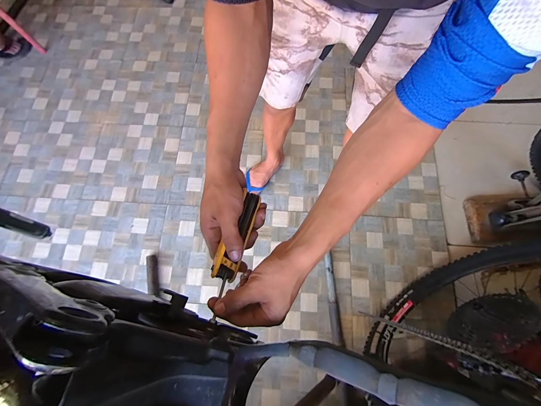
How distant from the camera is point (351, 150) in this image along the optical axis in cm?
33.2

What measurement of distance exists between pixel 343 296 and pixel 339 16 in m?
0.908

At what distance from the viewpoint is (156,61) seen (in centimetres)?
138.7

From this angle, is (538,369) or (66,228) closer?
(538,369)

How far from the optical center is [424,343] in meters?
0.923

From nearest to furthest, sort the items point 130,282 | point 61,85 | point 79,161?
1. point 130,282
2. point 79,161
3. point 61,85

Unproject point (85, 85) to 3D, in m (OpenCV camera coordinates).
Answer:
(-0.966, -0.613, 1.343)

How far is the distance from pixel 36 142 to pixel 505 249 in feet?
6.573

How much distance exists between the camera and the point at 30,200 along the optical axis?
116.9 centimetres

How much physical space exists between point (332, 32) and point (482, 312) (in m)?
0.752

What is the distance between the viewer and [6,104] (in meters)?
1.314

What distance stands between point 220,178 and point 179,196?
0.894 meters

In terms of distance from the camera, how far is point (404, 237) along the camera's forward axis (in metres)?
1.074

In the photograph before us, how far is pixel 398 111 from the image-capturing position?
0.310 m

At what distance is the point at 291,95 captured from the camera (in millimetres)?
694

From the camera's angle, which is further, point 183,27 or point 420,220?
point 183,27

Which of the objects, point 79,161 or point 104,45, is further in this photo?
point 104,45

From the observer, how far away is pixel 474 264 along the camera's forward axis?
885 millimetres

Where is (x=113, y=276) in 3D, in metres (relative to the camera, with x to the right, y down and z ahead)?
(-0.638, 0.298, 1.043)

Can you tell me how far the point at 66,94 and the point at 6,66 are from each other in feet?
1.424

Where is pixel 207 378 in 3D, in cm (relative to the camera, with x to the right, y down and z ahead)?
(-5.4, 15.0, 22.0)

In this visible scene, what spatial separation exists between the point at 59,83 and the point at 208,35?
4.971 feet

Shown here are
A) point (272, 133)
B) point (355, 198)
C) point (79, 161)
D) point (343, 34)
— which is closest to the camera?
point (355, 198)
